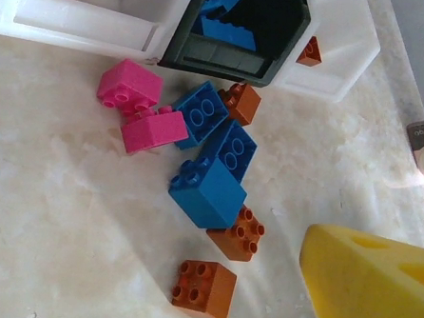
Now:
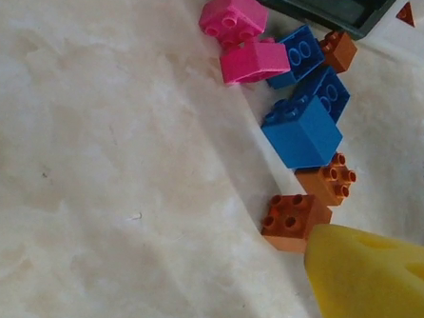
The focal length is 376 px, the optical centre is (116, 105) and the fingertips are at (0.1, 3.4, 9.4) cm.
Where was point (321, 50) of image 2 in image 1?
[225, 105]
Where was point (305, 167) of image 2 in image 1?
[214, 227]
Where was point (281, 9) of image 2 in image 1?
[182, 68]
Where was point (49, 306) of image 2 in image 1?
out of view
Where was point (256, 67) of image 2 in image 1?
[150, 141]
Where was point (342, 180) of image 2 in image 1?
[251, 234]
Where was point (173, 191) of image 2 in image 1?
[72, 280]
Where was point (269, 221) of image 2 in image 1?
[177, 291]
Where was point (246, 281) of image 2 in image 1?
out of view
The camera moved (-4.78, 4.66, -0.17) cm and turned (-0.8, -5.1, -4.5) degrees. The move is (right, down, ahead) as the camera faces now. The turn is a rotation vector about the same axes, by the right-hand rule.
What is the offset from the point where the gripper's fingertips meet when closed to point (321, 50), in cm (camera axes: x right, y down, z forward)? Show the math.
Match in image 1: (225, 105)
Lens distortion: small
With the camera's turn undone = (225, 105) rotated by (0.8, 5.1, 4.5) degrees = (262, 110)
Disparity in y = 110 - 50 = 60 px
Pixels from centre = 110 - 105 = 5 px
Depth = (focal length * move down - pixels from centre * move ahead) / disparity = (376 * 4.66 - 5 * (-0.17)) / 60 = (1752.16 - (-0.85)) / 60 = 1753.01 / 60 = 29.2 cm
Right of the camera ~ 16.2 cm
Down from the camera ~ -4.2 cm
From the fingertips = (right, down, depth) - fingertips = (16.2, -4.2, 29.2) - (0.1, 3.4, 9.4) = (16.1, -7.6, 19.8) cm
Between the fingers? no
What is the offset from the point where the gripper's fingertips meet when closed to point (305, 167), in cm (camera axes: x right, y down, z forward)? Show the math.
Match in image 1: (214, 227)
Lens distortion: small
With the camera's turn undone = (214, 227) rotated by (0.8, 5.1, 4.5) degrees = (240, 233)
Disparity in y = 233 - 167 = 66 px
Pixels from centre = 233 - 105 = 128 px
Depth = (focal length * move down - pixels from centre * move ahead) / disparity = (376 * 4.66 - 128 * (-0.17)) / 66 = (1752.16 - (-21.76)) / 66 = 1773.92 / 66 = 26.9 cm
Right of the camera ~ 13.7 cm
Down from the camera ~ 4.5 cm
From the fingertips = (right, down, depth) - fingertips = (13.7, 4.5, 26.9) - (0.1, 3.4, 9.4) = (13.6, 1.1, 17.5) cm
Between the fingers? no
